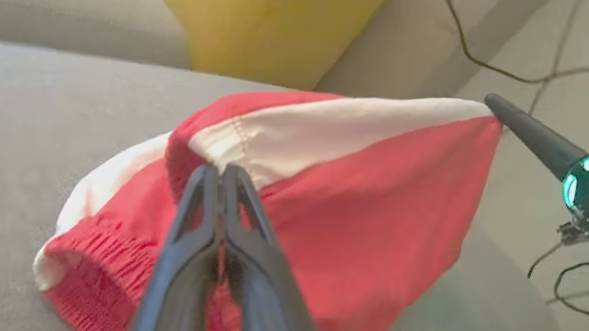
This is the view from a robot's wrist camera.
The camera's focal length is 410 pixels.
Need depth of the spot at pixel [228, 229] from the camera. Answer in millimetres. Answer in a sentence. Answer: From where the picture was taken, the spot at pixel [228, 229] is about 84 millimetres away.
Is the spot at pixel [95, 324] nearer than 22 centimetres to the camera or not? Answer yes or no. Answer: yes
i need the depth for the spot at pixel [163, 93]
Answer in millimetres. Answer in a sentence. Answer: The spot at pixel [163, 93] is at a depth of 360 millimetres.
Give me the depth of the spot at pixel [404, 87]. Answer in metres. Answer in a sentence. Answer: Measured from the camera, the spot at pixel [404, 87] is 0.840 metres away.
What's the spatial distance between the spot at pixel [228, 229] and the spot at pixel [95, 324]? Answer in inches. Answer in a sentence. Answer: The spot at pixel [95, 324] lies at a distance from the spot at pixel [228, 229] of about 4.5 inches.
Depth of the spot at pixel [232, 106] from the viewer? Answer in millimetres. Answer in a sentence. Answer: The z-distance from the camera to the spot at pixel [232, 106] is 111 millimetres.
